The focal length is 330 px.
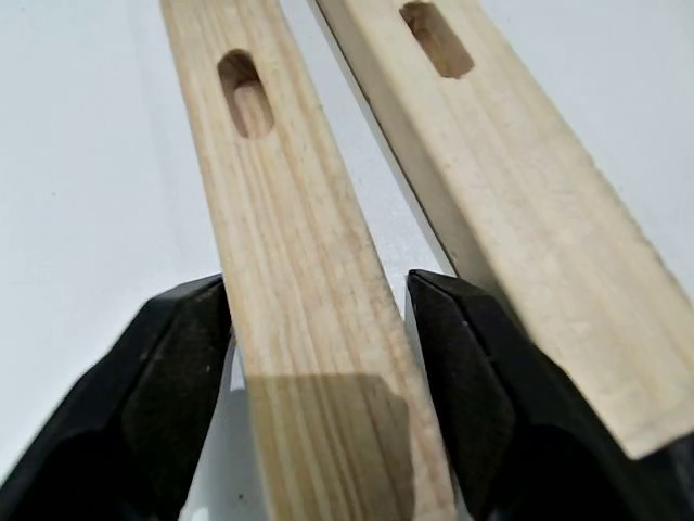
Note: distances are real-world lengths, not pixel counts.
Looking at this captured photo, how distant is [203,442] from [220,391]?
0.63 inches

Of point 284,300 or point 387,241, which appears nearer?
point 284,300

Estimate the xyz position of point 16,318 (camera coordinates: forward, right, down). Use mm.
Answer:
(99, -100, 14)

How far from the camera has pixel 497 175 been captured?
85 millimetres

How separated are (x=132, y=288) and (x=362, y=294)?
0.072 meters

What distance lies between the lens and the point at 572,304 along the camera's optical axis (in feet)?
0.248

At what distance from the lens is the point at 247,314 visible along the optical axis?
7.7 centimetres

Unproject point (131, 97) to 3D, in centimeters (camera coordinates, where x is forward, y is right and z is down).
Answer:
(12.2, -7.9, -6.6)

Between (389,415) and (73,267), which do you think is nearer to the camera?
(389,415)

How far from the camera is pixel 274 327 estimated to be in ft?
0.249

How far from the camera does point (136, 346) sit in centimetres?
6.1

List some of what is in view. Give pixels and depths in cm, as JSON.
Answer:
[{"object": "outer loose leg", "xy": [294, 239], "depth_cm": 8.2}]

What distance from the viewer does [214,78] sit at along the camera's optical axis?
3.77 inches

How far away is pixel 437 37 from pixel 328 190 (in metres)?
0.067

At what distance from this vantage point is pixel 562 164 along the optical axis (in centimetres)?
8.6

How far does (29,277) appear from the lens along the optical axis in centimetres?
10.3

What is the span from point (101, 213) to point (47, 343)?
0.141 ft

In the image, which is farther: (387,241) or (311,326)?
(387,241)
